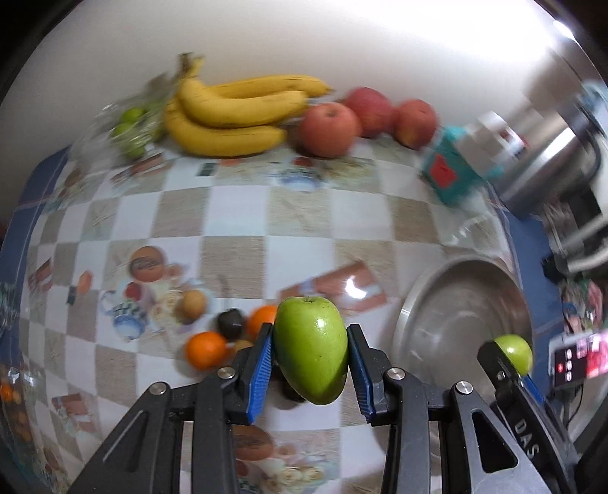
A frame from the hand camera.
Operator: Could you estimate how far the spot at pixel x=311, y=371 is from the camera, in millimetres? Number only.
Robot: 92
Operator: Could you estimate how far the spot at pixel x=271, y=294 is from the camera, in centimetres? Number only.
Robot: 21.1
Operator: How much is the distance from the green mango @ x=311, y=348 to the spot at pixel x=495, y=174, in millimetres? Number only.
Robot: 298
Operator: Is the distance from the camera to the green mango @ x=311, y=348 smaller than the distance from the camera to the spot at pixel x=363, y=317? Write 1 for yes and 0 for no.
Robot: 1
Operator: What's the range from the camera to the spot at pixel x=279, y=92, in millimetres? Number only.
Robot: 218
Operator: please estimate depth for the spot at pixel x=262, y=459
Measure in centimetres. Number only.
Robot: 15.9
